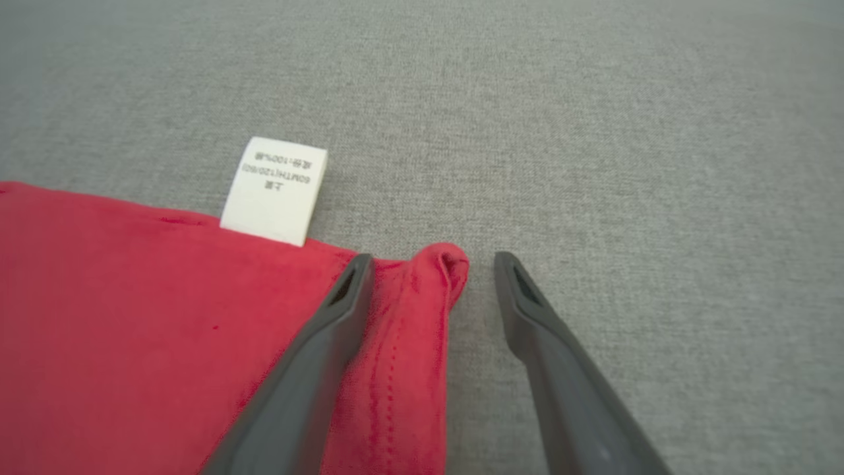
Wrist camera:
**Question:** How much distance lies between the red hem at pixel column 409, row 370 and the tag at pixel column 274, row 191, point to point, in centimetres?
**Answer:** About 6.7 centimetres

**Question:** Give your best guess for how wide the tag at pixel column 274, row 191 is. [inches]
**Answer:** About 1.0 inches

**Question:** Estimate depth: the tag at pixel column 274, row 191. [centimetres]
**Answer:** About 10.2 centimetres

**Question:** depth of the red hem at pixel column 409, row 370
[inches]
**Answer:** About 3.2 inches

